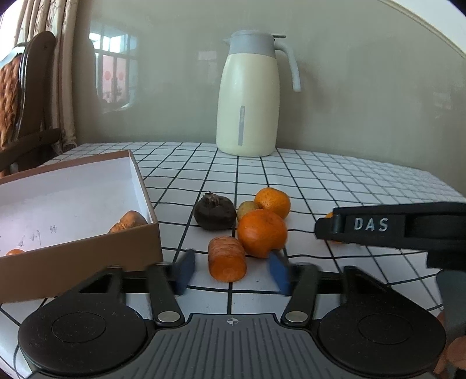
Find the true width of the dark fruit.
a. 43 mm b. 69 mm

a

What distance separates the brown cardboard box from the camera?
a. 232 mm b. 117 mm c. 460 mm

b

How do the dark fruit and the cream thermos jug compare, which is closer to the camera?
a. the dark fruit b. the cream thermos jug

a

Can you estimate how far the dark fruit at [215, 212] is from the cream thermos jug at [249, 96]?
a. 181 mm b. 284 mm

b

